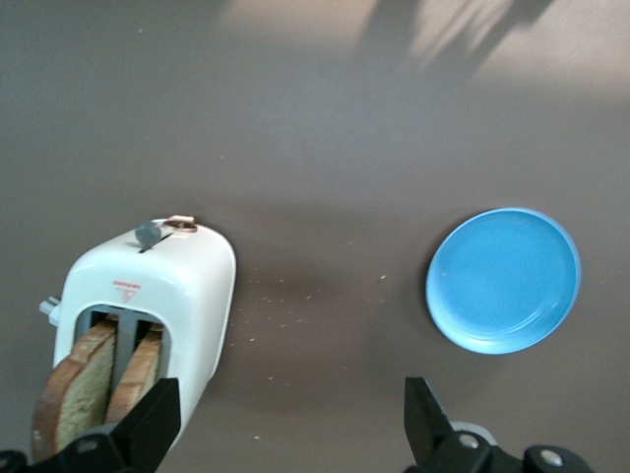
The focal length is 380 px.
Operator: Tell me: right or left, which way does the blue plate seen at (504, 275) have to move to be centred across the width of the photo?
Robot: left
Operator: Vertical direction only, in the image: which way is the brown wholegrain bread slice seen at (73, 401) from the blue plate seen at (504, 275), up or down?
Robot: down
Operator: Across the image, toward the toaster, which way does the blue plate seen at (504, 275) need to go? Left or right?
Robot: left
